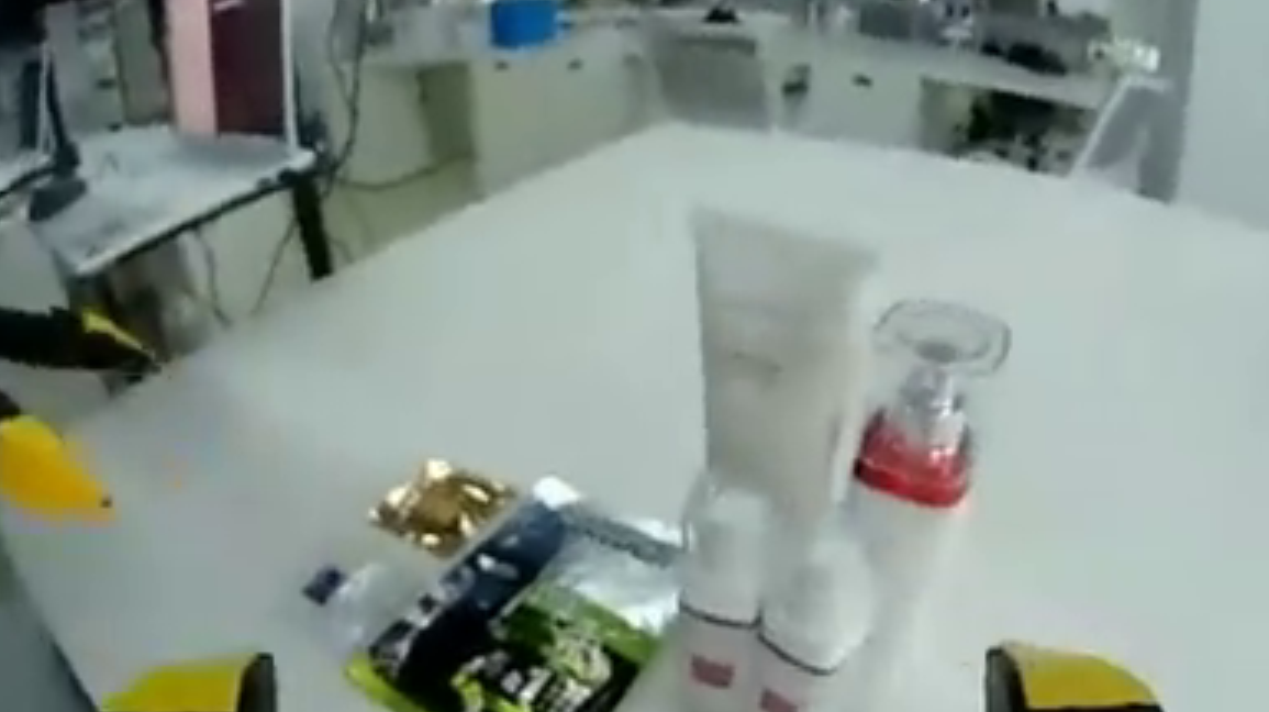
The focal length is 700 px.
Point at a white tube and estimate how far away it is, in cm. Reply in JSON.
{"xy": [786, 341], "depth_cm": 21.2}
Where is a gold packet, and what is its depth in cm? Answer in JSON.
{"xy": [440, 505], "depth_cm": 38.0}
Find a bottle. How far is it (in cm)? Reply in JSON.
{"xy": [911, 489], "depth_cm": 19.2}
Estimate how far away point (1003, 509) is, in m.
0.345
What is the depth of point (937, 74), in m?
2.111
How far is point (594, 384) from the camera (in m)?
0.486
